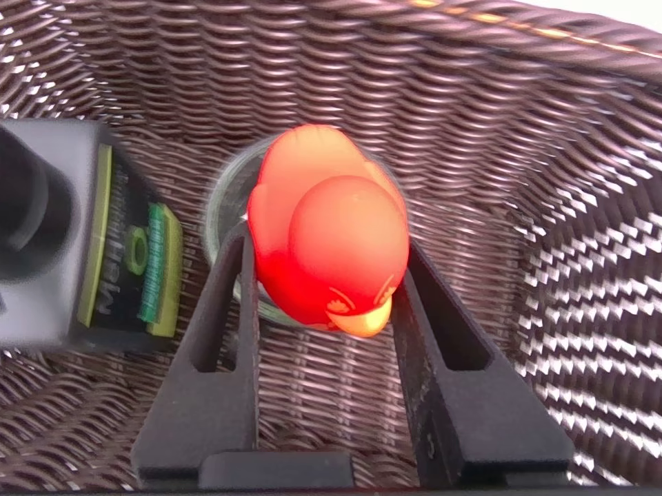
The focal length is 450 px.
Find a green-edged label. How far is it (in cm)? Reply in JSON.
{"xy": [124, 253], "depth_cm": 13.6}
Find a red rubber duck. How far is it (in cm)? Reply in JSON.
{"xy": [329, 228], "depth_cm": 9.4}
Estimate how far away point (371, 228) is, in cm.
9.3
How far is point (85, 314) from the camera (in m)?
0.12
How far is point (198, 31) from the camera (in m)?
0.17
